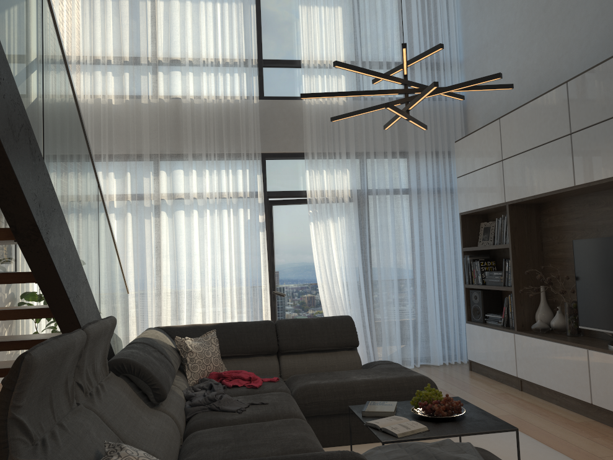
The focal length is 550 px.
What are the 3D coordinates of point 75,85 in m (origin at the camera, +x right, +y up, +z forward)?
(-2.42, 1.52, 5.76)

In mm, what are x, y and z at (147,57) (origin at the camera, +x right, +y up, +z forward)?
(-1742, 1888, 6031)

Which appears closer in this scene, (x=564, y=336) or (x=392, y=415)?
(x=392, y=415)

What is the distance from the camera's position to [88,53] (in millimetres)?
5786

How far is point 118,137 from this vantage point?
5.76m

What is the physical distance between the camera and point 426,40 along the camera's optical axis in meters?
6.49

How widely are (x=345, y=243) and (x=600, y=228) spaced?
2583 mm

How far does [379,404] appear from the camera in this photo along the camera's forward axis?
319 cm

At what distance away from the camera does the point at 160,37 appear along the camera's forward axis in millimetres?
6065

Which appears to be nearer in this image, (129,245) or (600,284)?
(600,284)

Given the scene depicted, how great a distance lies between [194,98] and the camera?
5961mm

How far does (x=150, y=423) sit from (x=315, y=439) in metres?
0.76

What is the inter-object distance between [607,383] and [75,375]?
3.40 meters

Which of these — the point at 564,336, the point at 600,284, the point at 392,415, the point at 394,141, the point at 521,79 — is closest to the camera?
the point at 392,415

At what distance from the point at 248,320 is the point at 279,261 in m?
0.89

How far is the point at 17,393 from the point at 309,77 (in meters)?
5.23

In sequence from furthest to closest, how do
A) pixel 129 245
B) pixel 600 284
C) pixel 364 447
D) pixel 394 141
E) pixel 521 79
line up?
pixel 394 141, pixel 129 245, pixel 521 79, pixel 600 284, pixel 364 447

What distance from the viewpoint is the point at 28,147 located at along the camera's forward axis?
2.00 metres

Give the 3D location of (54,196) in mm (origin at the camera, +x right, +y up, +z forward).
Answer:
(-1049, 141, 2290)

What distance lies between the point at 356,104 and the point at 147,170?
2420mm

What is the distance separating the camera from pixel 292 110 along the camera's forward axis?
6.30 metres

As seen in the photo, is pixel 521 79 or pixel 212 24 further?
pixel 212 24

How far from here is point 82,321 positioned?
2703 mm
